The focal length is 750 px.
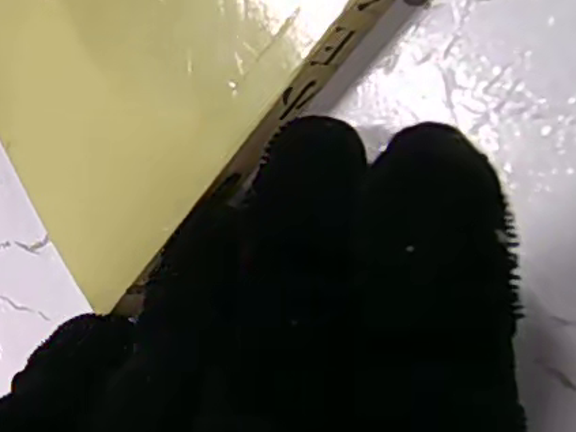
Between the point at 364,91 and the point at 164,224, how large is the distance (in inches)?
1.86

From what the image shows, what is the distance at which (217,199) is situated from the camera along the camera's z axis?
0.483ft

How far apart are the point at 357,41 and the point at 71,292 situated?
0.093 m

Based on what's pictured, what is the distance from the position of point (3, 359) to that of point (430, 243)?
14.6cm

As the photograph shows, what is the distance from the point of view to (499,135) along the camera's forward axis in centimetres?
12.0

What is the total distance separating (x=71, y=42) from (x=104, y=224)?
4.6 cm

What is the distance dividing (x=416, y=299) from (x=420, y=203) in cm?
1.2

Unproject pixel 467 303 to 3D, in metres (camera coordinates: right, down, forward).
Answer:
(0.019, 0.010, 0.093)

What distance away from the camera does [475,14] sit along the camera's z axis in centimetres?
12.2

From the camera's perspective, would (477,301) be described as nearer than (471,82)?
Yes

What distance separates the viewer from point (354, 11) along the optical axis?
0.129 meters

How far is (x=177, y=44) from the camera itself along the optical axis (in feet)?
0.499

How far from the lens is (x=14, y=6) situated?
0.619 ft

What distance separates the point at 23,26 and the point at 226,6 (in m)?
0.071

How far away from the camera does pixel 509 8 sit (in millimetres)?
119

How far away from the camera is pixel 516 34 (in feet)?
0.389

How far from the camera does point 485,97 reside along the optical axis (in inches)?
4.77

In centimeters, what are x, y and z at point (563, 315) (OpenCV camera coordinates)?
(3.5, 1.3, 11.5)

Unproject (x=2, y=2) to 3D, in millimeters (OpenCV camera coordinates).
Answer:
(-78, -60, 193)
